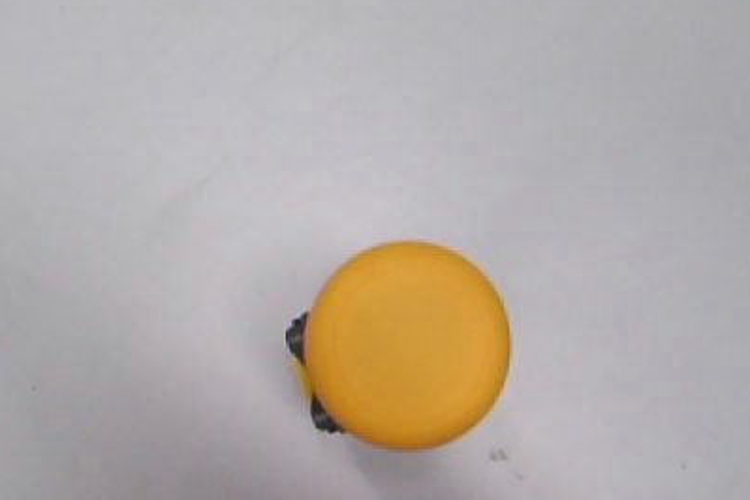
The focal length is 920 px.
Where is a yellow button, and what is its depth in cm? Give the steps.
Pixel: (406, 337)
Opposite edges: (305, 345), (510, 345)
Size in the image = 510 - 305 = 205 px
True size ~ 3.8 cm
Depth = focal length * true size / size in the image = 920 * 3.8 / 205 = 17.1 cm
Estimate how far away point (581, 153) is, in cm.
24.8
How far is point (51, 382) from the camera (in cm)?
23.8
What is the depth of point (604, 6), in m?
0.249
